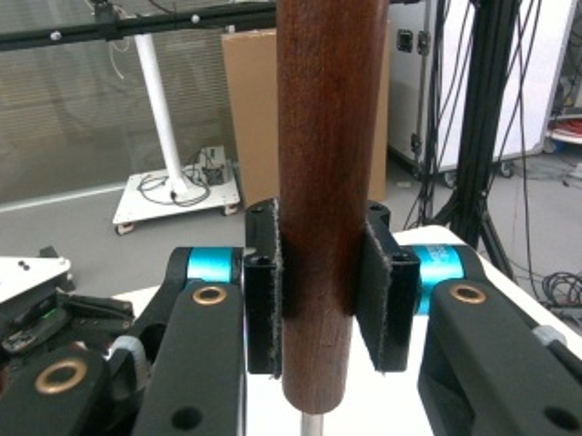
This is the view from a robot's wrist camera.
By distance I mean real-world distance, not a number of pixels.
distance from the point at x=271, y=37 to the point at x=415, y=44 is roughly 0.81 metres
Straight-line distance, the point at x=250, y=55 to the point at x=73, y=264: 1.38 metres.
From where the picture was taken, the point at x=151, y=158 is about 2.74 metres away.
In this photo, of the point at x=250, y=55 and the point at x=493, y=238, the one closer to the camera is the point at x=493, y=238.
Going straight from the point at x=151, y=158 to the point at x=6, y=356 covers 2.62 metres.
Along the camera's viewing axis, the point at x=271, y=37 is 1.78 metres out.
Checking the point at x=73, y=264 against the point at x=6, y=356, the one with less depth is the point at x=6, y=356.
